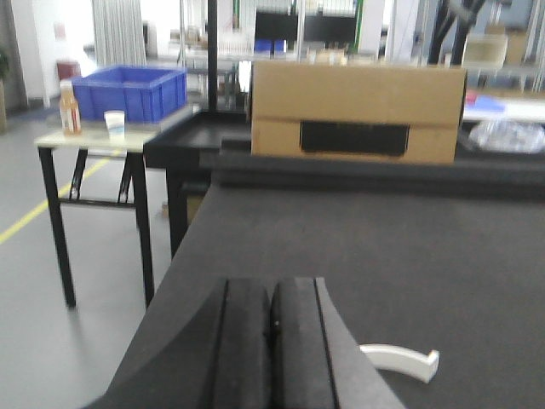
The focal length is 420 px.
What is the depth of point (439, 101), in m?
0.915
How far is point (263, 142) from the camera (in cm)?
96.0
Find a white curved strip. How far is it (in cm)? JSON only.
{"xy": [394, 358], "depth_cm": 48.1}
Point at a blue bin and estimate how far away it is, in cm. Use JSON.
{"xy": [148, 93], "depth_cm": 149.4}
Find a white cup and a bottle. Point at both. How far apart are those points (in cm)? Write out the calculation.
White cup: pixel (114, 118), depth ≈ 143.7 cm
Bottle: pixel (69, 106), depth ≈ 142.3 cm
Gap in the image plane ≈ 15.1 cm
Depth gap = 143.7 − 142.3 = 1.4 cm
Distance = √(gap in the image plane² + depth gap²) = √(15.1² + 1.4²) = 15.2 cm
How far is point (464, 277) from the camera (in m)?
0.659
